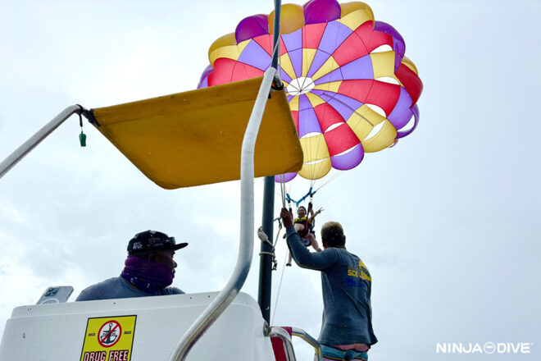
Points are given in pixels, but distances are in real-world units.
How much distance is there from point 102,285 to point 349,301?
182 centimetres

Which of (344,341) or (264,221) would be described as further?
(264,221)

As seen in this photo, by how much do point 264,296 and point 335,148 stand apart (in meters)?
3.37

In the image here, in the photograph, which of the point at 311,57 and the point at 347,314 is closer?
the point at 347,314

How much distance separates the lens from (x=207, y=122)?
2762 mm

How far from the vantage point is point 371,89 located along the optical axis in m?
6.62

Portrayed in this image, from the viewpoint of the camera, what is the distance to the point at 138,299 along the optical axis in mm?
1834

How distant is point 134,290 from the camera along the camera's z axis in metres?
2.58

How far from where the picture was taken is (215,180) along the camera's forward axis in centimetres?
341

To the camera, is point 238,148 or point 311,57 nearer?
point 238,148

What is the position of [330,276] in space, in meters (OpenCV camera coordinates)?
(0.48, 0.76, 3.53)

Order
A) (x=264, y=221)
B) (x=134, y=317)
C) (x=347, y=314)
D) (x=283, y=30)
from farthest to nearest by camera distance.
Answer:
(x=283, y=30)
(x=264, y=221)
(x=347, y=314)
(x=134, y=317)

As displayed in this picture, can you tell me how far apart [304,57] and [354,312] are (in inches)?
167

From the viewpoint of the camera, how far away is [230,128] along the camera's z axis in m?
2.82

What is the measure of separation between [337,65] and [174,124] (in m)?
4.35

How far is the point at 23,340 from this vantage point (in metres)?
1.88

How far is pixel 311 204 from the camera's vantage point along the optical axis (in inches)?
281

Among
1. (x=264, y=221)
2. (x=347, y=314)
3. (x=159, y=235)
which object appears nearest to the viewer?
(x=159, y=235)

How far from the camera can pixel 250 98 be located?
246cm

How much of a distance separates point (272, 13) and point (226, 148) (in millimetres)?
3541

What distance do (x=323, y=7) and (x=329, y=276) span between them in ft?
13.4

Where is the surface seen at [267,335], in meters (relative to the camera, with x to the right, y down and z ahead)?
(-0.01, 0.65, 1.86)

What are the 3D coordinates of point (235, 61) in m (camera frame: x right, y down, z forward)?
(-0.51, -1.74, 6.56)
